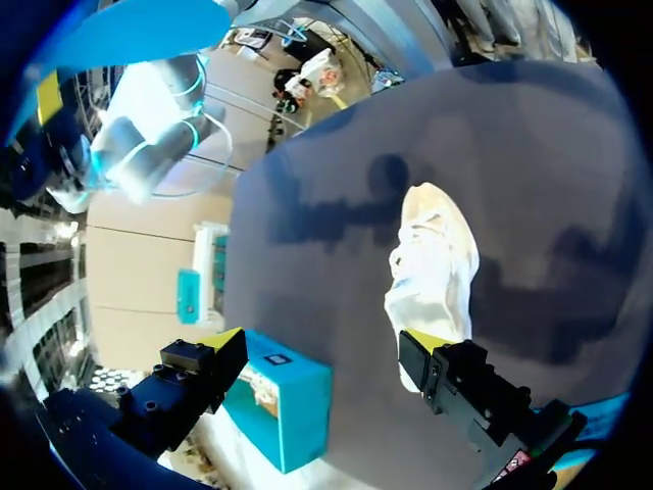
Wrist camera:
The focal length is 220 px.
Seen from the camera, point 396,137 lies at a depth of 0.37m.
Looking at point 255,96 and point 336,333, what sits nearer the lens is point 336,333.
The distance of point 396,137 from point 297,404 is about 0.57m.
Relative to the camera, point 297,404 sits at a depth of 0.35m.
